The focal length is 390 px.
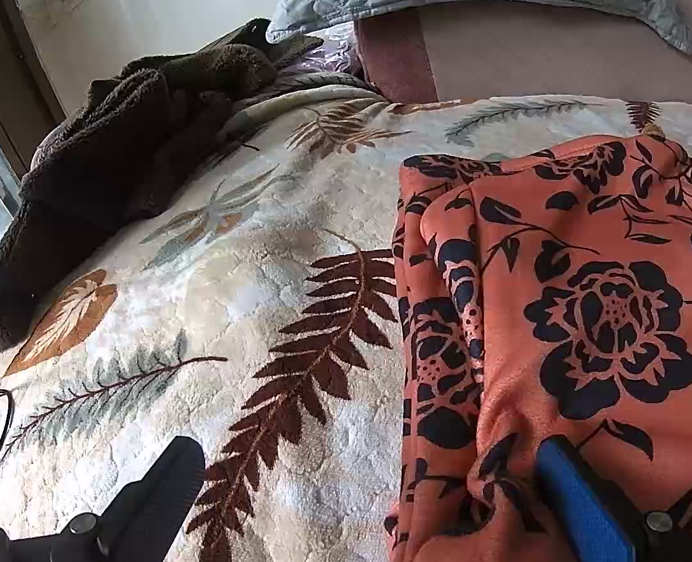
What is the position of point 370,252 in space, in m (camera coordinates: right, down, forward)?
(0.016, -0.020, 0.262)

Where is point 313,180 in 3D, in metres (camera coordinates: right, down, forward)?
(-0.031, -0.095, 0.359)

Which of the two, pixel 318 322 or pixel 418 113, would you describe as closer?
pixel 318 322

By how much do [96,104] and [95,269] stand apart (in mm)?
253

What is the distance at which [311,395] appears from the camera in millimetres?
183

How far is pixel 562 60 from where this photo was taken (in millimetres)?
444

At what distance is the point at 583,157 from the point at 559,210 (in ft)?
0.214

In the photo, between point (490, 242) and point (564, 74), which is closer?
point (490, 242)

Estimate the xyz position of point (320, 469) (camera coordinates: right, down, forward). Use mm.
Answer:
(-12, 80, 153)

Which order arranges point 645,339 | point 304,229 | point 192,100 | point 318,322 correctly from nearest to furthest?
point 645,339 → point 318,322 → point 304,229 → point 192,100

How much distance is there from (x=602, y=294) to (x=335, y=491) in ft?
0.437

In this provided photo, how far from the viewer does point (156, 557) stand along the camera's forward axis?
6.7cm

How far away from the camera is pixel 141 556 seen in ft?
0.201

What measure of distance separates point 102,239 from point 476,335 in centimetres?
44.4

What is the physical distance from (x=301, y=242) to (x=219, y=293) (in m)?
0.068

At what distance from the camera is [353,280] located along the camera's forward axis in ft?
0.803

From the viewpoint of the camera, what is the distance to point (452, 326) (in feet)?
0.484

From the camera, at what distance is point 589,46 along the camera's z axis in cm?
41.7

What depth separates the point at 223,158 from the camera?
46.7 centimetres

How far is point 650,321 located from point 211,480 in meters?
0.199

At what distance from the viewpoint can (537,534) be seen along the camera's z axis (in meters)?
0.072

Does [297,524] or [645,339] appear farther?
[297,524]

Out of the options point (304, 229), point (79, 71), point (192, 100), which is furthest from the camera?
point (79, 71)
